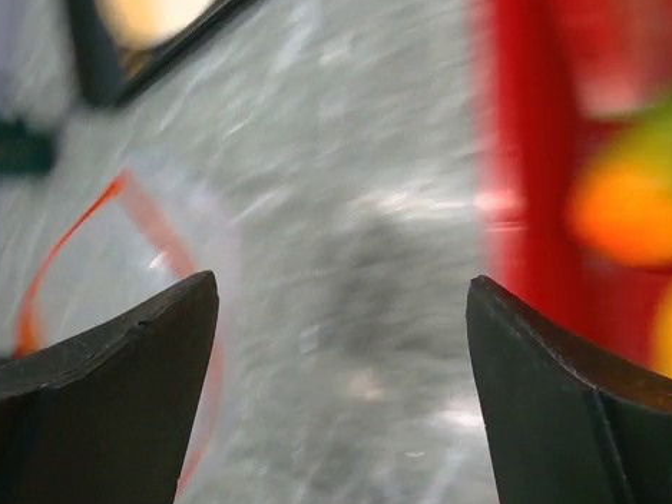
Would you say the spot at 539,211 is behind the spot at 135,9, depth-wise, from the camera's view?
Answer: no
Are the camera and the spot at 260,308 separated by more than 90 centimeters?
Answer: no
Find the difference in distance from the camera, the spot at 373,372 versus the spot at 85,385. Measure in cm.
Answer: 30.1
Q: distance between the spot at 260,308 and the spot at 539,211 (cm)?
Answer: 24.4
